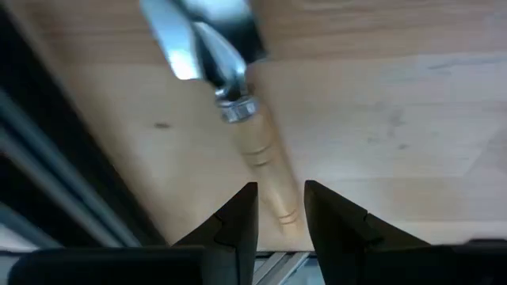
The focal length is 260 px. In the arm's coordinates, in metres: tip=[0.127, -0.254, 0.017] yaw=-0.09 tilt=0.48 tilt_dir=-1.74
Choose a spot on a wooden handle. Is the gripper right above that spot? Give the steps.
Wooden handle: at (269, 171)
Going straight down, the gripper lands at: (278, 160)
Error right in the picture ≈ -0.005 m
Error up in the picture ≈ -0.005 m
Picture right, in the arm's axes = (cos(yaw), sin(yaw)) = (cos(-0.09), sin(-0.09)) = (0.996, -0.090)
Picture up, in the arm's axes = (-sin(yaw), cos(yaw)) = (0.090, 0.996)
Move = error right × picture right + error up × picture up = -0.005 × (0.996, -0.090) + (-0.005) × (0.090, 0.996) = (-0.005, -0.005) m
Target = tip + move = (0.127, -0.254) + (-0.005, -0.005) = (0.122, -0.259) m
Distance to move = √((-0.005)² + (-0.005)²) = 0.007 m
Lined up (within 0.02 m)? 0.007 < 0.02, so yes
